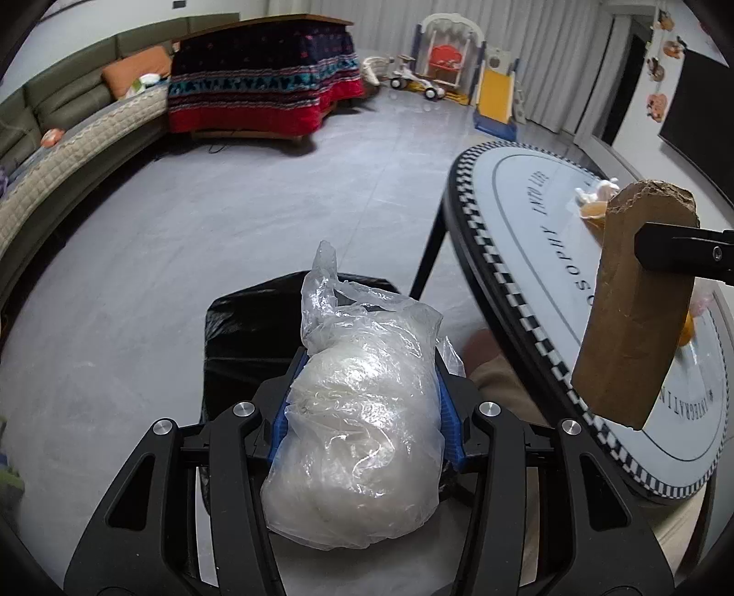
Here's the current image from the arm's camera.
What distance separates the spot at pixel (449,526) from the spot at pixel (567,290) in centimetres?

49.5 centimetres

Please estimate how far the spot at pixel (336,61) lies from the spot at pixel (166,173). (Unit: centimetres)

106.5 centimetres

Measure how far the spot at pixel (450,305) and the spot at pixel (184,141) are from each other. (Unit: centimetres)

168.2 centimetres

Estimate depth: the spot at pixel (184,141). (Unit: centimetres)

124.2 centimetres

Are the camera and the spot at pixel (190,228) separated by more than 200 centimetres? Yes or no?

No

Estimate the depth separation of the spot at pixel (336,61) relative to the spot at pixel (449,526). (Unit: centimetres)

77.0 centimetres

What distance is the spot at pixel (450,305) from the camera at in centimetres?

74.0 centimetres

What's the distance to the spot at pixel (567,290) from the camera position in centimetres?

23.7 centimetres

